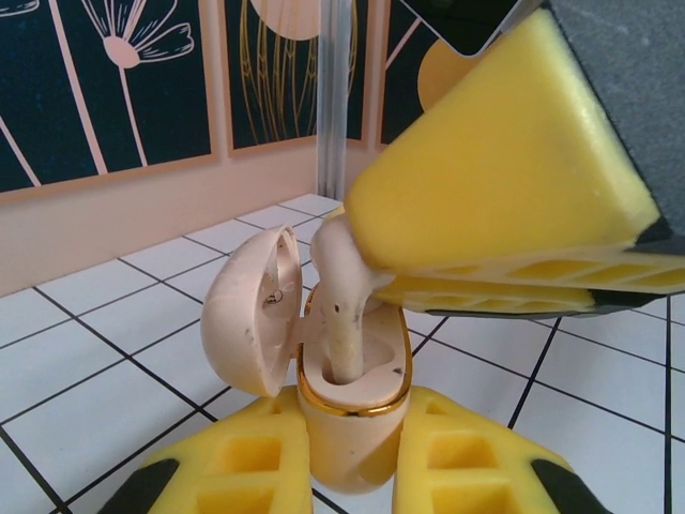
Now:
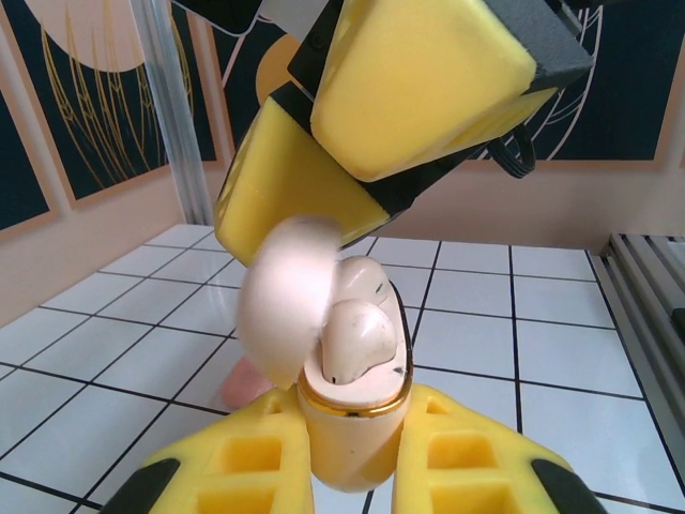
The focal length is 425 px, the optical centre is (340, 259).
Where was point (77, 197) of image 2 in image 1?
[235, 147]
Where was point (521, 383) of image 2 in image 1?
[673, 439]
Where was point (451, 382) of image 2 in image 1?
[583, 412]
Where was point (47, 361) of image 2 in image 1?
[184, 283]
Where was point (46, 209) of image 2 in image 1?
[208, 152]
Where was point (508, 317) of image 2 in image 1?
[661, 363]
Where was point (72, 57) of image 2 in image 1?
[262, 19]
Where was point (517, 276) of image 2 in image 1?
[674, 323]
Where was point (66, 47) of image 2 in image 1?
[260, 10]
